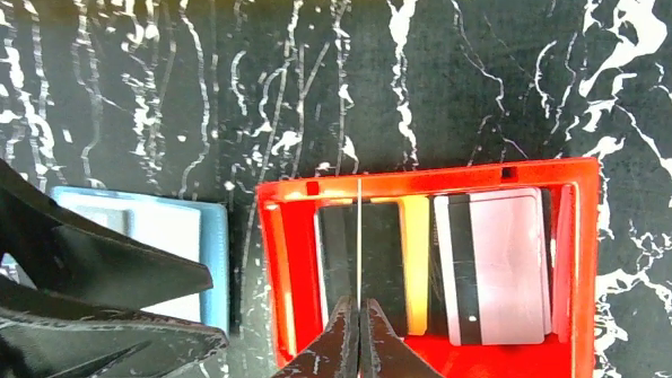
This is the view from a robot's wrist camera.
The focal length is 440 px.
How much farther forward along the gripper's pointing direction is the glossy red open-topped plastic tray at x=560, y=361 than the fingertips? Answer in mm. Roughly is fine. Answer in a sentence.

Ignoring sideways offset, the glossy red open-topped plastic tray at x=560, y=361 is ahead of the fingertips along the gripper's axis by 28 mm.

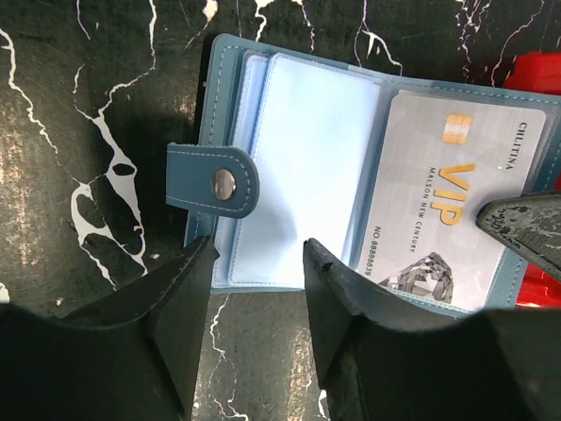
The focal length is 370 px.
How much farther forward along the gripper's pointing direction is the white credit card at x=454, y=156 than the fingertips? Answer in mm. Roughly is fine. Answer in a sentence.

Ignoring sideways offset, the white credit card at x=454, y=156 is ahead of the fingertips along the gripper's axis by 26 mm.

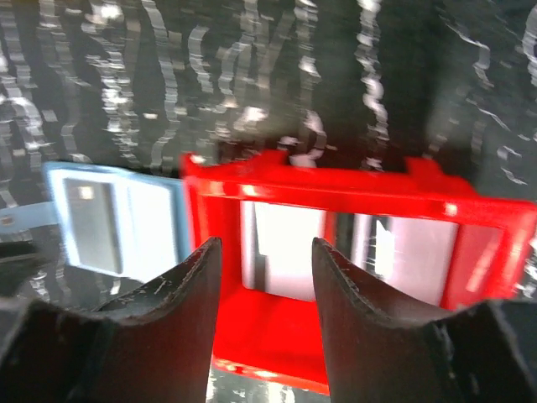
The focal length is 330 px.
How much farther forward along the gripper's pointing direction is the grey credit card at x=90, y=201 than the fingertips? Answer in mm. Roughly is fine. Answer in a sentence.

Ignoring sideways offset, the grey credit card at x=90, y=201 is ahead of the fingertips along the gripper's axis by 103 mm.

